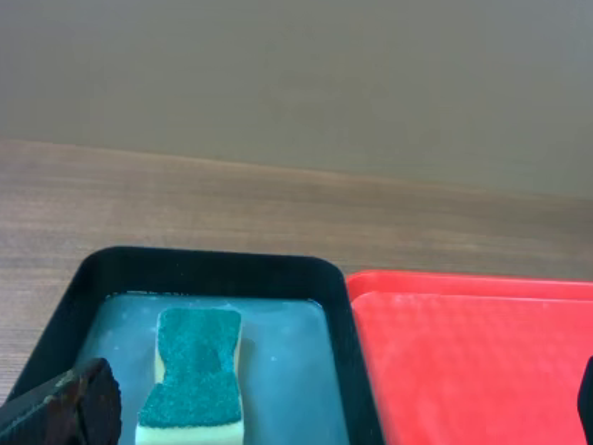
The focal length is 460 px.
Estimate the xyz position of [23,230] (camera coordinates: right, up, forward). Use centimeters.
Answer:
(-23.7, -0.7, 43.3)

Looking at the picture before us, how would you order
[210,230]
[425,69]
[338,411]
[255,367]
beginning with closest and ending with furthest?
[338,411] → [255,367] → [210,230] → [425,69]

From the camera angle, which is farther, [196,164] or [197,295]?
[196,164]

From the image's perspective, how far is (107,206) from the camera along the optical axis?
1.583 feet

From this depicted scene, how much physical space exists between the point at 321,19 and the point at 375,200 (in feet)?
0.726

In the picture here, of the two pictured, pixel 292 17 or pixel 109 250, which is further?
pixel 292 17

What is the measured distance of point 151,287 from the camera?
0.368 metres

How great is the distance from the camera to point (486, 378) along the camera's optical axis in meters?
0.332

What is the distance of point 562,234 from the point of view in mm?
553

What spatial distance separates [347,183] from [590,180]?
0.389 meters

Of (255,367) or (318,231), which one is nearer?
(255,367)

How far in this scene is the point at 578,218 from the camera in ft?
1.977

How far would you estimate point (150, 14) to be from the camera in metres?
0.522

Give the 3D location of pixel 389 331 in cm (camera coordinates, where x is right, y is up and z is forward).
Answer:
(7.5, -8.7, 36.5)

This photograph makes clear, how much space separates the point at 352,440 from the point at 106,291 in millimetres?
209

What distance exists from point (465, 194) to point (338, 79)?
9.20 inches

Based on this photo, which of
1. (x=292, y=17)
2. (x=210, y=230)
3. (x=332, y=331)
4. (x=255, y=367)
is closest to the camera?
(x=255, y=367)

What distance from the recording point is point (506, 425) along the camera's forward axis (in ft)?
0.974

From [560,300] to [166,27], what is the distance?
508mm

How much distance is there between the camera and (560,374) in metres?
0.341

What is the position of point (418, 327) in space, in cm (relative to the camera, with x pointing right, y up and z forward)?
(10.1, -8.6, 37.2)

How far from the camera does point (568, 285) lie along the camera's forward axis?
0.428 metres

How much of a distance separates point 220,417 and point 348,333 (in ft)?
0.336
